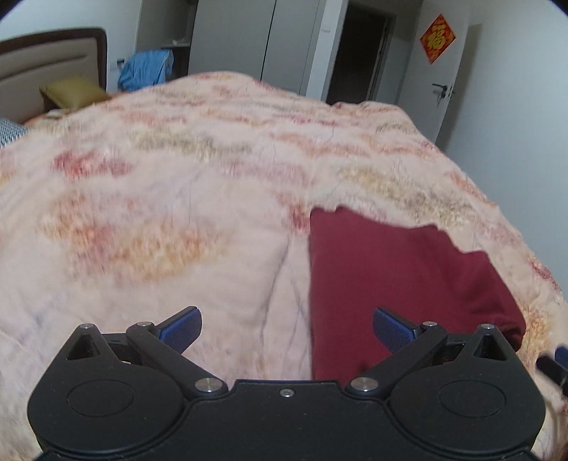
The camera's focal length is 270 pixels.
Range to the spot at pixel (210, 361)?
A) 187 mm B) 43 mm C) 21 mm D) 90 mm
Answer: A
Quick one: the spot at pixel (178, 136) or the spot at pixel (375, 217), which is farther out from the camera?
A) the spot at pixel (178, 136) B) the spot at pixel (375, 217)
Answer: A
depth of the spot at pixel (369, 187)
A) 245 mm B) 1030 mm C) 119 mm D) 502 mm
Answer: D
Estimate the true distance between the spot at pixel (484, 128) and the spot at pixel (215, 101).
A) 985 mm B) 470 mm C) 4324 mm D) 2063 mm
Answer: D
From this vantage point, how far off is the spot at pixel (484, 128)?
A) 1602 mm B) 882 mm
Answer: A
